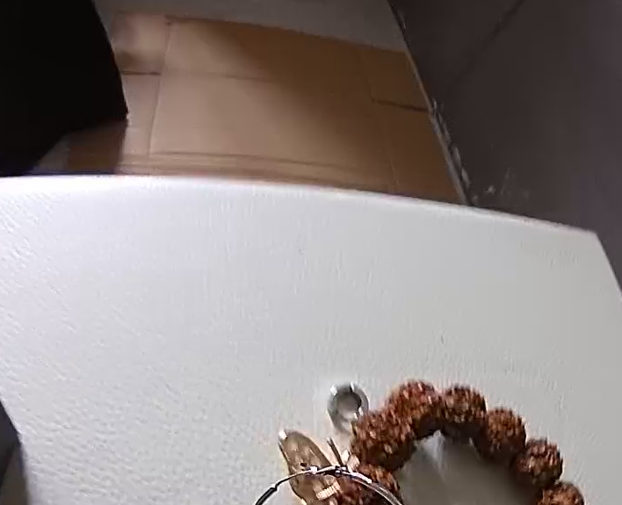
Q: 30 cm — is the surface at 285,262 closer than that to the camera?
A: yes
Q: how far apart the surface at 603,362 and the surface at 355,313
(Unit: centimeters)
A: around 12 cm
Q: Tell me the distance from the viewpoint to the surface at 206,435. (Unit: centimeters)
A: around 15 cm
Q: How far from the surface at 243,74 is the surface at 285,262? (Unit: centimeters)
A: around 89 cm
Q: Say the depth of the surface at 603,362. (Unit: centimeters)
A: around 21 cm
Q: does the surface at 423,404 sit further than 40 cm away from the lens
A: no
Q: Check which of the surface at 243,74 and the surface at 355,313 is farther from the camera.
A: the surface at 243,74
